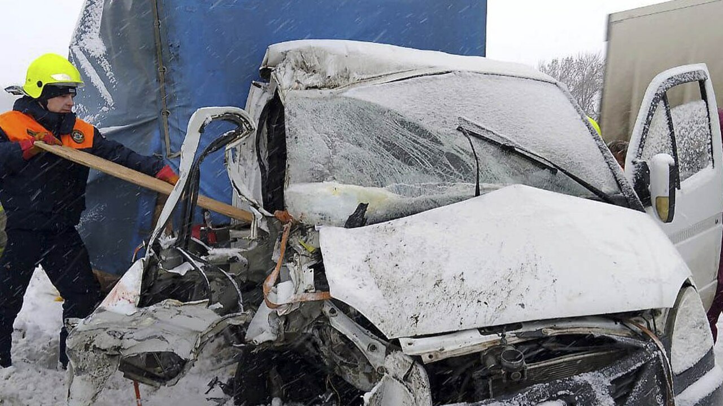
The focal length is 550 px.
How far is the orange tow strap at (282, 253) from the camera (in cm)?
221.9
